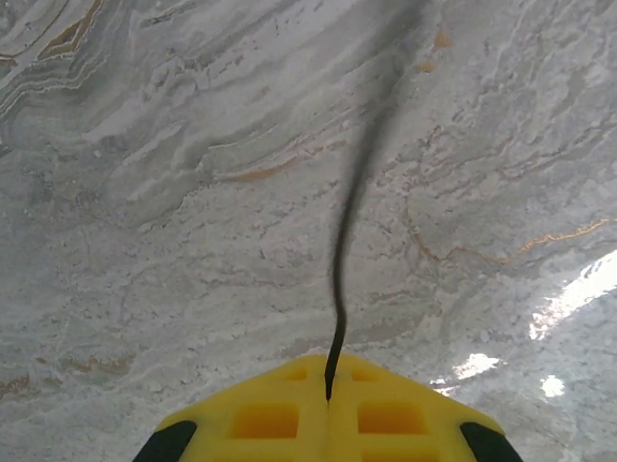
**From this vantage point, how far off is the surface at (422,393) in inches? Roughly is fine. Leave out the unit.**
3

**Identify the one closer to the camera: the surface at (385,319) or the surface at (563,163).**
surface at (563,163)

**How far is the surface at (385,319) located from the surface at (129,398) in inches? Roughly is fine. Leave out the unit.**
4

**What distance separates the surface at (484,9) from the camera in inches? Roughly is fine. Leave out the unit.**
4

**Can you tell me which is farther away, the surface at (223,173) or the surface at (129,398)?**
surface at (129,398)

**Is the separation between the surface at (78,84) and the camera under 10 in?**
yep

